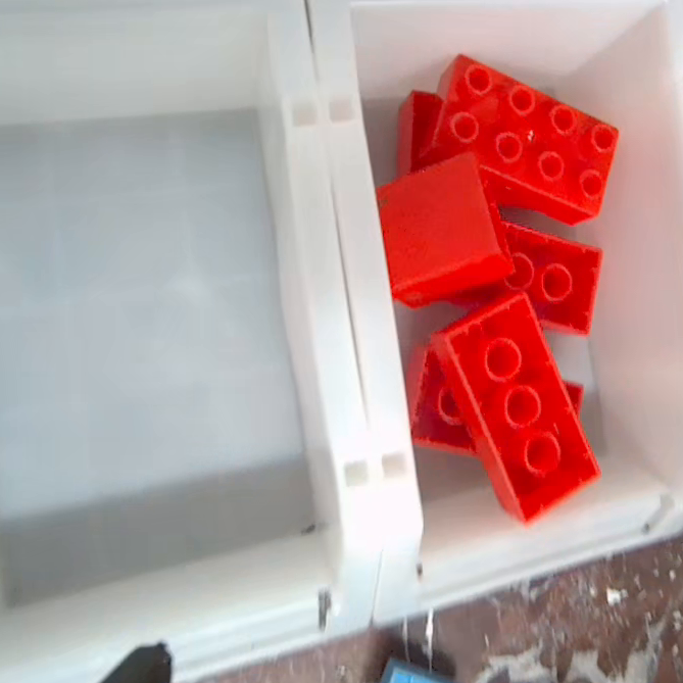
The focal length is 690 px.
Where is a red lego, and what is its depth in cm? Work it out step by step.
Position in the image: (504, 385)
Edges: (472, 313), (559, 501)
Size in the image = √((559 - 472)² + (501 - 313)²) = 207 px
Physical size ≈ 6.5 cm
Depth = focal length × physical size / size in the image = 690 × 6.5 / 207 = 21.7 cm
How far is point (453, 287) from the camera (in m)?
0.22
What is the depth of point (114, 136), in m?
0.23
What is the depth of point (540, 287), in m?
0.25
